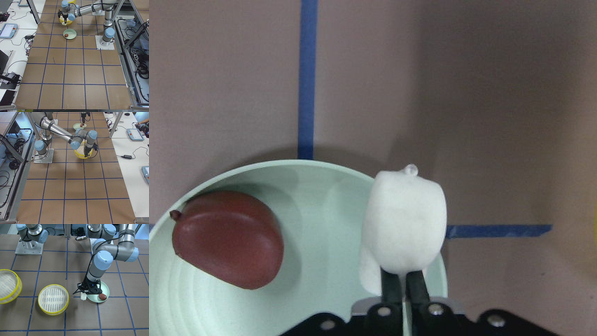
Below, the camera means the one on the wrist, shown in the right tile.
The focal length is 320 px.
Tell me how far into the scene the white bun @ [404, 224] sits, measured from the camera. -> 5.9 inches.
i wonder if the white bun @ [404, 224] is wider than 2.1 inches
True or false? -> False.
